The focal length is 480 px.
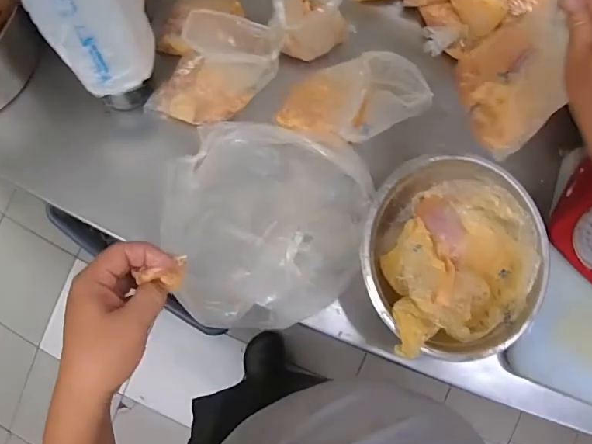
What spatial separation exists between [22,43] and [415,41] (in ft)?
1.767

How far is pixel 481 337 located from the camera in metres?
0.501

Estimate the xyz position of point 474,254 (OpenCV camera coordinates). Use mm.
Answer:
(227, 41, 581)

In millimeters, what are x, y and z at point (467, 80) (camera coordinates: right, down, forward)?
(173, -146, 451)

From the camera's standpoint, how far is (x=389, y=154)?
1.950 ft

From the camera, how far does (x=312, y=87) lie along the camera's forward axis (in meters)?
0.538

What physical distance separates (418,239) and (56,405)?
0.400 metres

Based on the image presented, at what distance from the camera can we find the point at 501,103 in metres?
0.439

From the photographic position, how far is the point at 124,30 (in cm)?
40.1

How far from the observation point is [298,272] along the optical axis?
1.651 feet

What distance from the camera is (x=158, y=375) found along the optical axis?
1.403 metres

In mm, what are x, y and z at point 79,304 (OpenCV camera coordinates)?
(-163, 60, 329)

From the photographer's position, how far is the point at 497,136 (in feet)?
1.465

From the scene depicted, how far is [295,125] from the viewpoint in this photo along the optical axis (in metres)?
0.567
